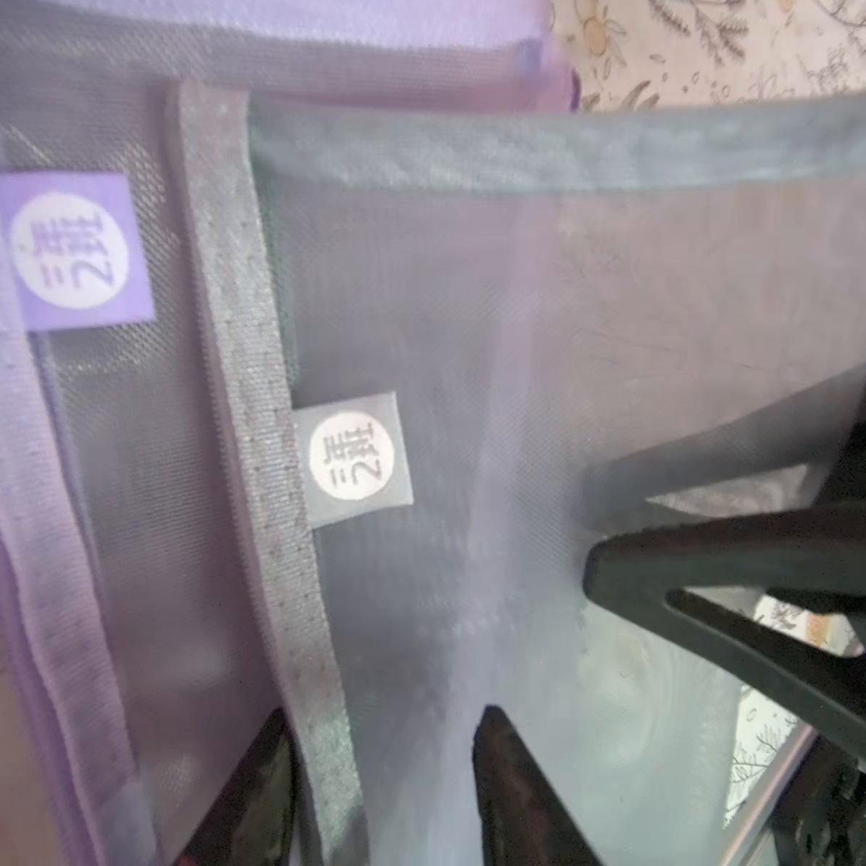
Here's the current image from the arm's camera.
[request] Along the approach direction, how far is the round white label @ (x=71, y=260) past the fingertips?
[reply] Looks like 0.020 meters.
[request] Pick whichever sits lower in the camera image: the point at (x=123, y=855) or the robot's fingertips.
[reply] In the camera image, the point at (x=123, y=855) appears lower than the robot's fingertips.
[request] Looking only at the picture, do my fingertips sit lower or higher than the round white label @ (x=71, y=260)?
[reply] In the picture, the fingertips appear lower than the round white label @ (x=71, y=260).
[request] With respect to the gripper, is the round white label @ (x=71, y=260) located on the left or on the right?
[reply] Left for the round white label @ (x=71, y=260).
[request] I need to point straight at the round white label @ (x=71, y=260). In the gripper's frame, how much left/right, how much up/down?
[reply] Shift 0.052 meters to the left and 0.078 meters up.
